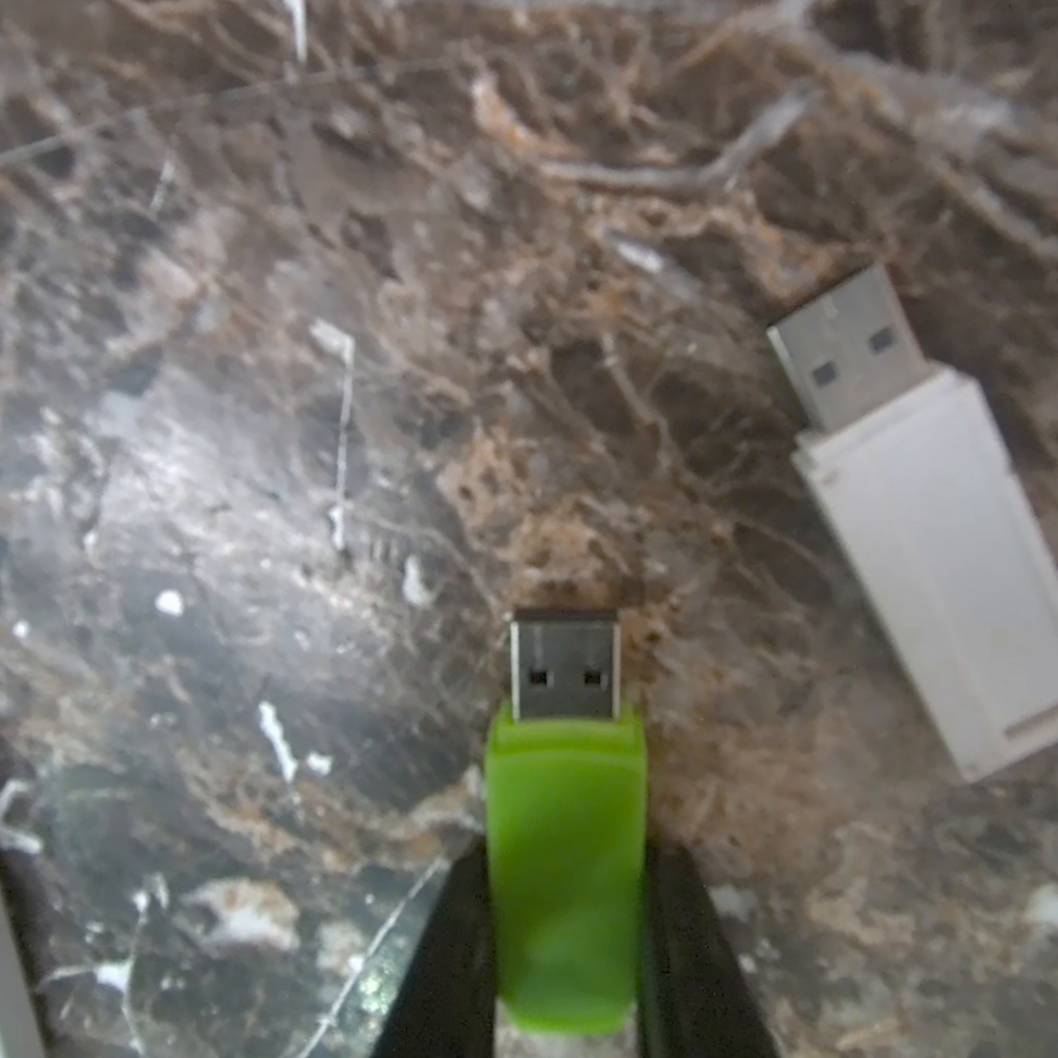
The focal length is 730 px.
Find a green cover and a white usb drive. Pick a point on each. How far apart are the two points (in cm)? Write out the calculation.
Green cover: pixel (563, 766), depth ~ 8.2 cm
White usb drive: pixel (903, 458), depth ~ 7.3 cm
Gap in the image plane ~ 4.7 cm
Depth gap = 8.2 - 7.3 = 0.9 cm
Distance = sqrt(gap in the image plane**2 + depth gap**2) = sqrt(4.7**2 + 0.9**2) = 4.8 cm
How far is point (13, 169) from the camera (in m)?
0.074
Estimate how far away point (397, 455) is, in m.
0.081
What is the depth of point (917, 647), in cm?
7.8
